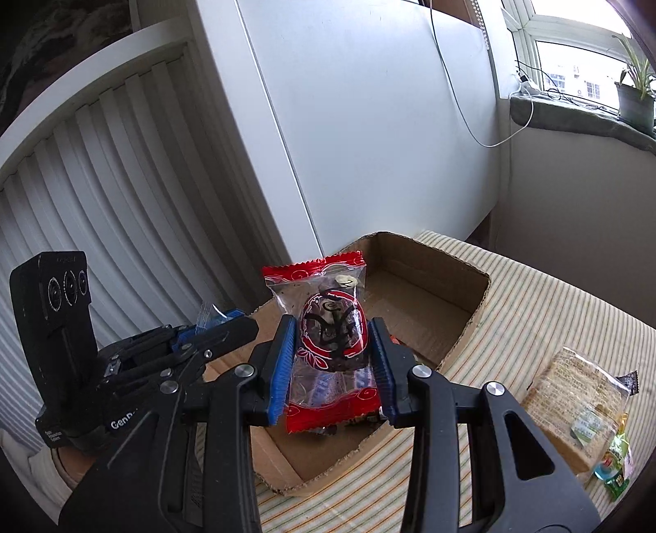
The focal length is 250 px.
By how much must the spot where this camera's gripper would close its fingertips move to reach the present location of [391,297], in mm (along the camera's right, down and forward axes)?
(73, 9, 164)

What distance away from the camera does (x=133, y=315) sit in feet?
0.96

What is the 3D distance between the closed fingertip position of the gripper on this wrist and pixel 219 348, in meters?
0.07

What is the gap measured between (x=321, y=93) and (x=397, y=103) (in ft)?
0.40

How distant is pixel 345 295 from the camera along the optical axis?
113mm

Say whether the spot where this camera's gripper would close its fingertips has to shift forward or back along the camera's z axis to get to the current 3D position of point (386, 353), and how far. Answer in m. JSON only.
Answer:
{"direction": "back", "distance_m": 0.041}

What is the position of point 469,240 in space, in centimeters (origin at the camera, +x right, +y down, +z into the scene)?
(43.8, -6.0, 70.1)

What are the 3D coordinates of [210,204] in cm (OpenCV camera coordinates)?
(-16.2, -7.4, 31.2)

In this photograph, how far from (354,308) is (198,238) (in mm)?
291

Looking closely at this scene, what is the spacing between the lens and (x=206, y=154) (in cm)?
28.1

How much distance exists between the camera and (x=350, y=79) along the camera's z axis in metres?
0.23

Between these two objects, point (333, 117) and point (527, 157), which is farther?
point (527, 157)

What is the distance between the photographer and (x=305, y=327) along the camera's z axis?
4.17 inches

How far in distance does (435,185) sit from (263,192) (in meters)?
0.30

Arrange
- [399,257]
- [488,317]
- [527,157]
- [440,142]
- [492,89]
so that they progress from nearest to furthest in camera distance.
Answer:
[488,317] < [399,257] < [440,142] < [492,89] < [527,157]

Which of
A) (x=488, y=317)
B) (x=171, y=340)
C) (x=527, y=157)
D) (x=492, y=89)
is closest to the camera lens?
(x=171, y=340)

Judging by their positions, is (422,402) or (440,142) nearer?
(422,402)

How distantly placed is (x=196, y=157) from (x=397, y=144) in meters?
0.27

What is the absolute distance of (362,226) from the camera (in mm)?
316

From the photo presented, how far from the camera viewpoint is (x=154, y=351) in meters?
0.14

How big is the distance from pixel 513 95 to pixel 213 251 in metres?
0.78

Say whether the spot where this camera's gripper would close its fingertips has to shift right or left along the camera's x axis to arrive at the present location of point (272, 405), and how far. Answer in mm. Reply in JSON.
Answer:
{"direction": "left", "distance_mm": 19}

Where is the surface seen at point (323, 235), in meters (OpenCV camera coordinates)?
(-0.006, -0.026, 0.282)

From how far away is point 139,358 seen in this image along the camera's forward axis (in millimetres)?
127

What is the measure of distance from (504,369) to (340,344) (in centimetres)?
19.6

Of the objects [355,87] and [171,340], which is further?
[355,87]

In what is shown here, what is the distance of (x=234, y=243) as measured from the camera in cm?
35.4
